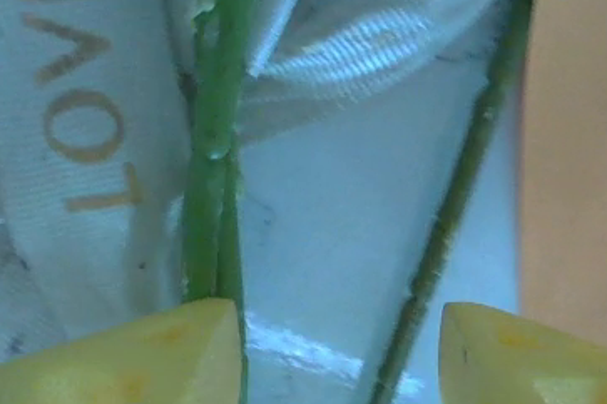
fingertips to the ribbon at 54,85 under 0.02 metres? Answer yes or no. No.
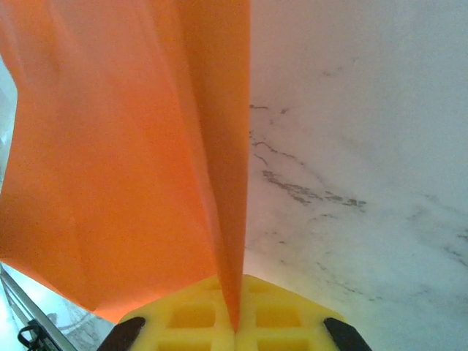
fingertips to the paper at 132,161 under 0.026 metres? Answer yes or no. No.
